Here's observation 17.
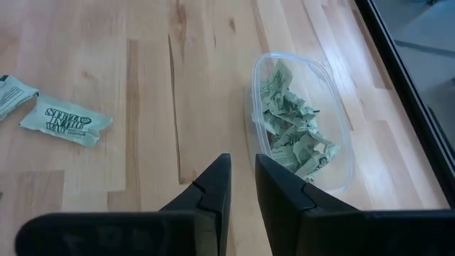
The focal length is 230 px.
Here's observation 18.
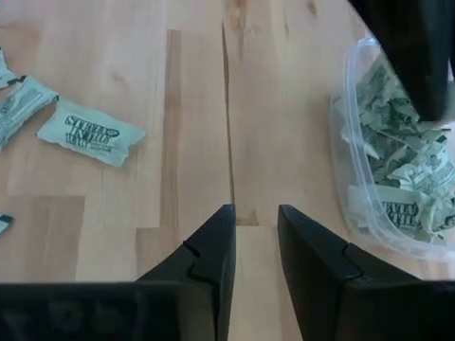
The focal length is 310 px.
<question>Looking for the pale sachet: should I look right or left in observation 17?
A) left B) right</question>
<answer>A) left</answer>
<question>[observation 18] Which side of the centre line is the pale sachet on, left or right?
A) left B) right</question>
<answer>A) left</answer>
